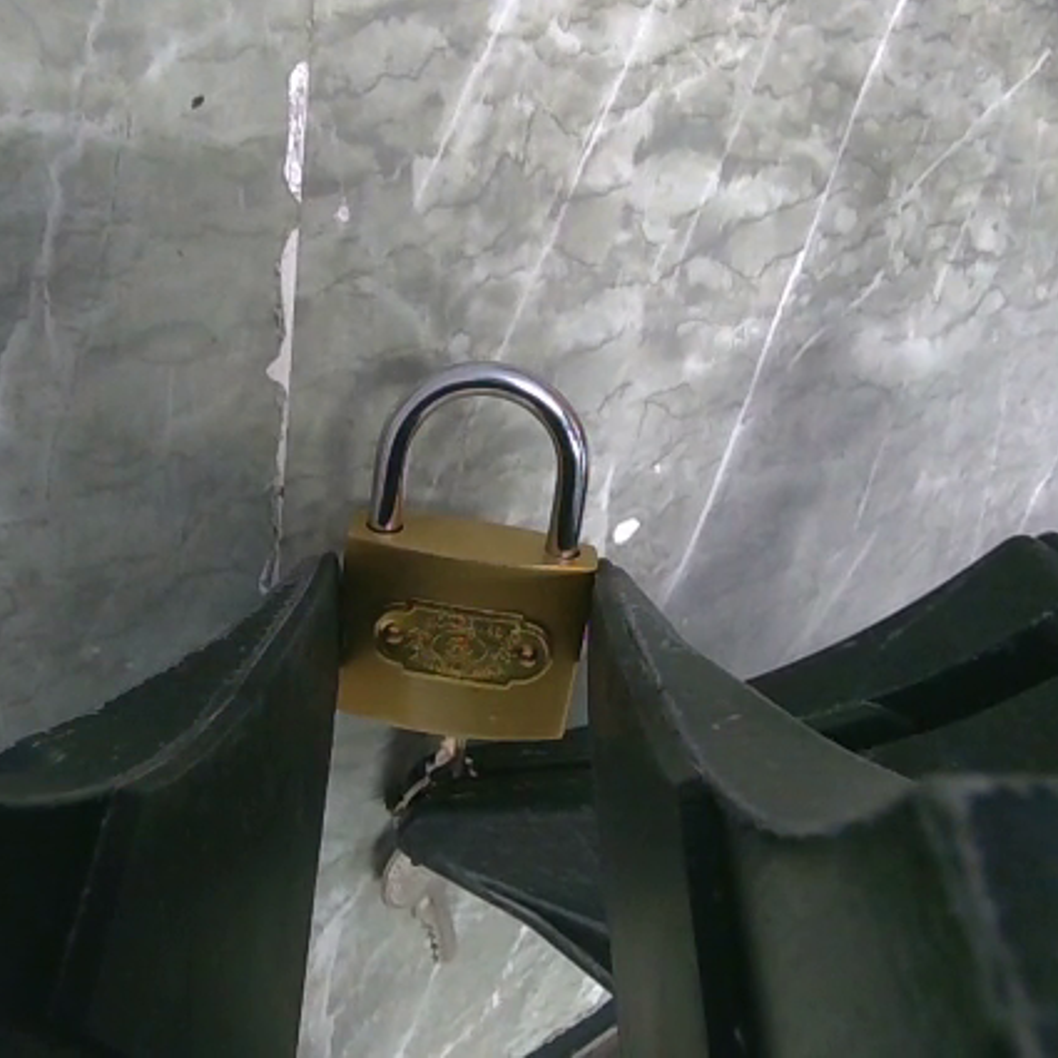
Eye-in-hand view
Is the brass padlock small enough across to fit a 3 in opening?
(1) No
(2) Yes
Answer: (2)
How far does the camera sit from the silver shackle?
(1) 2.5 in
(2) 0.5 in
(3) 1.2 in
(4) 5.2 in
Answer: (4)
